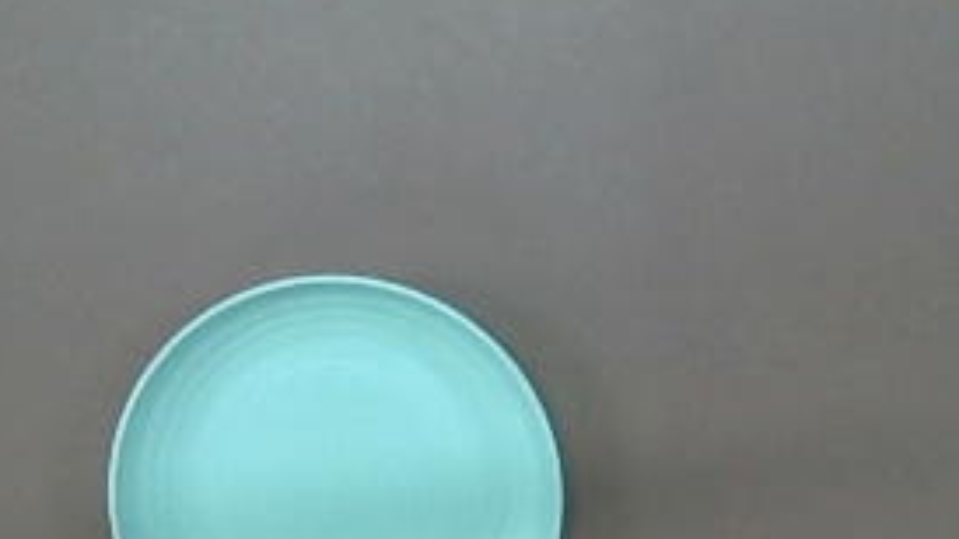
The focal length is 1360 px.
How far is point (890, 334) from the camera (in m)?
0.598
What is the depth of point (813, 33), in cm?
57.4
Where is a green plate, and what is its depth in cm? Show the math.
Position in the image: (334, 495)
Opposite edges: (106, 497), (565, 497)
Span in pixels = 565 - 106 = 459 px
Actual span ~ 20.0 cm
Depth = focal length * actual span / span in pixels = 1360 * 20.0 / 459 = 59.3 cm
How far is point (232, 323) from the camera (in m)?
0.587
